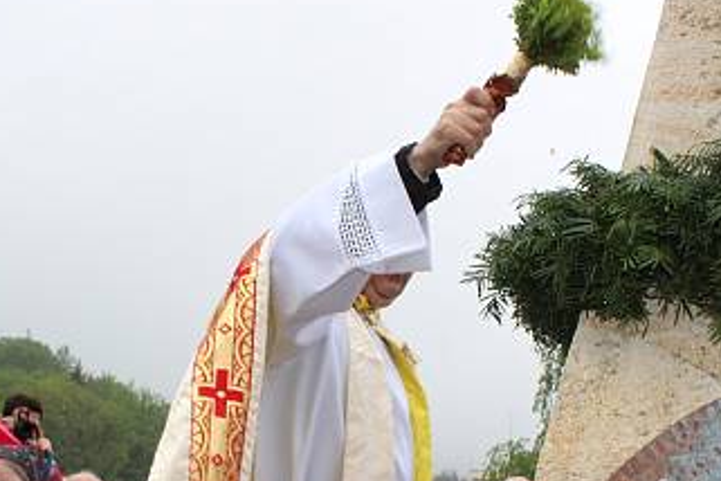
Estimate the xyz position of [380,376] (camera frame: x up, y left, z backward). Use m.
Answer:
(-0.36, -0.05, -4.53)

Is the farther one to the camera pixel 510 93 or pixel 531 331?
pixel 531 331

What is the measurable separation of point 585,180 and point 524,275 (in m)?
0.30

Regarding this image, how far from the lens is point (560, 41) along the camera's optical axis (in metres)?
3.51

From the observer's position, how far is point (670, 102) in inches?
192

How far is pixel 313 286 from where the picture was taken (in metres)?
3.85

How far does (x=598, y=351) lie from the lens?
4627 mm

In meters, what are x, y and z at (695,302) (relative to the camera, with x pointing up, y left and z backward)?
(-0.16, -0.87, -4.48)

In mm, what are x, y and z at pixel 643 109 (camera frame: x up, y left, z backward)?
(369, -799, -4908)

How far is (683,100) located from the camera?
16.0 ft

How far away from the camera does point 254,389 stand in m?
3.85

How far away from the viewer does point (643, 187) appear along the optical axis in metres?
4.51

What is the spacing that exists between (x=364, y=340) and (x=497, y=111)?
1.18 meters

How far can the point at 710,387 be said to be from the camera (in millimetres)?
4510

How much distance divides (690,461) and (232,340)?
119 cm

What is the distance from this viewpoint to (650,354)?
458 cm

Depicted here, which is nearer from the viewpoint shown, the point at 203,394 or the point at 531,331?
the point at 203,394

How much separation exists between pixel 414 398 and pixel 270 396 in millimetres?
654

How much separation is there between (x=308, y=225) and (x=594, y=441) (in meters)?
1.19

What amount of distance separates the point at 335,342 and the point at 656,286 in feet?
2.78
